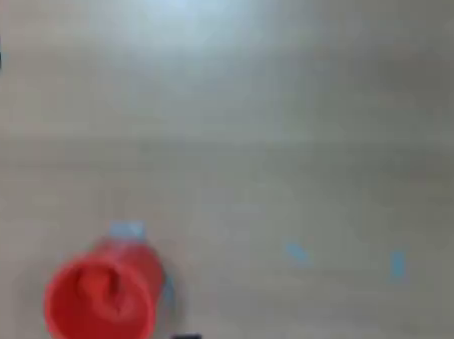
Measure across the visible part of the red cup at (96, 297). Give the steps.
True span ≈ 9.3 cm
Edge pixels: (47, 287), (155, 310)
Span in the image = √((155 − 47)² + (310 − 287)²) = 110 px
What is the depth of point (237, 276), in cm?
57.8
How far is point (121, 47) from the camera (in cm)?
55.0
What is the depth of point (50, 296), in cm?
52.2
